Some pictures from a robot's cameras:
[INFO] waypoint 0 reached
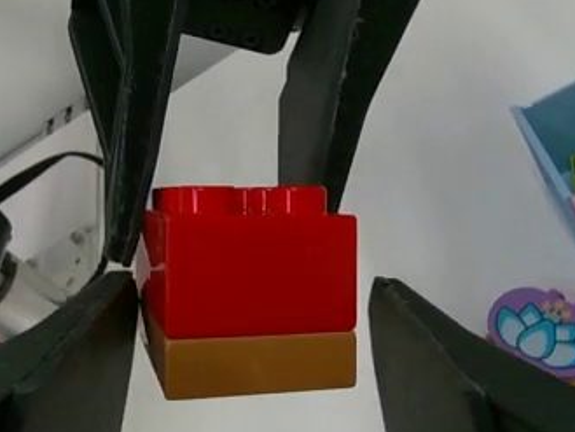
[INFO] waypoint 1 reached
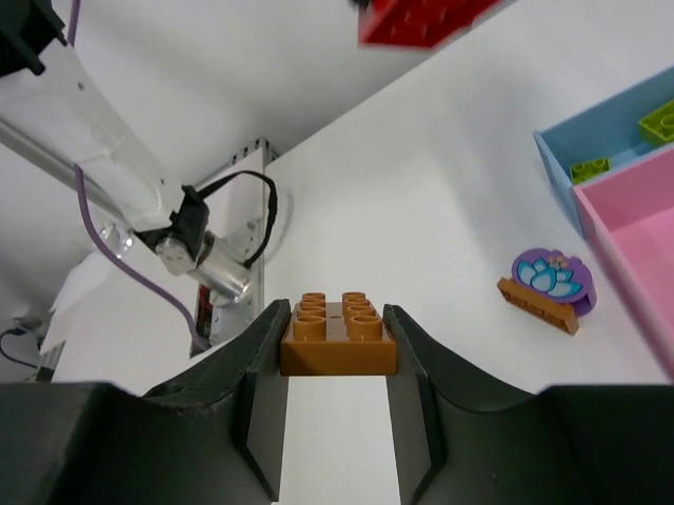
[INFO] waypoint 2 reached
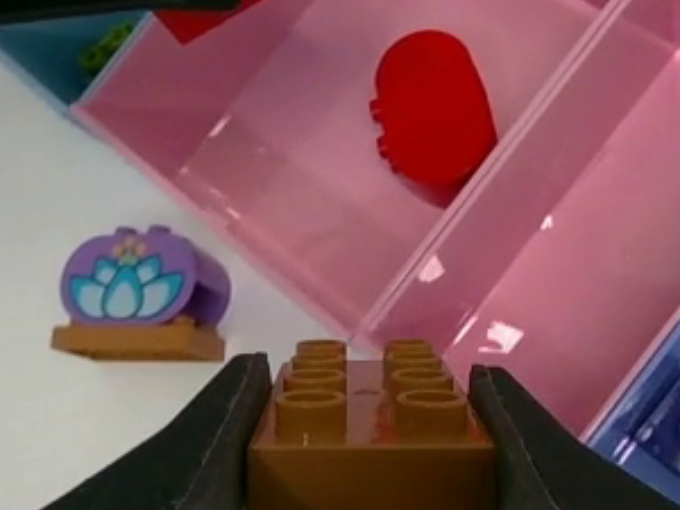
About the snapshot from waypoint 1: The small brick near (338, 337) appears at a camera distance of 118 mm.
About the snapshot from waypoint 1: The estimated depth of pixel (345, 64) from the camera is 742 mm.
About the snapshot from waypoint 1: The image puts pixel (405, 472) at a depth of 103 mm.
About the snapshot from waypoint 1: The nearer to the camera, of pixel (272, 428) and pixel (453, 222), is pixel (272, 428).
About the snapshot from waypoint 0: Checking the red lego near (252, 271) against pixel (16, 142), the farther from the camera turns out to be pixel (16, 142).
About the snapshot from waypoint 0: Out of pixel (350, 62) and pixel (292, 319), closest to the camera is pixel (292, 319).
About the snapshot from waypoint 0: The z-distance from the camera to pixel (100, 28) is 175 mm.
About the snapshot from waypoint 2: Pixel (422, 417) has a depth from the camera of 118 mm.
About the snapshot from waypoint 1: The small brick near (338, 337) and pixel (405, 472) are 39 mm apart.
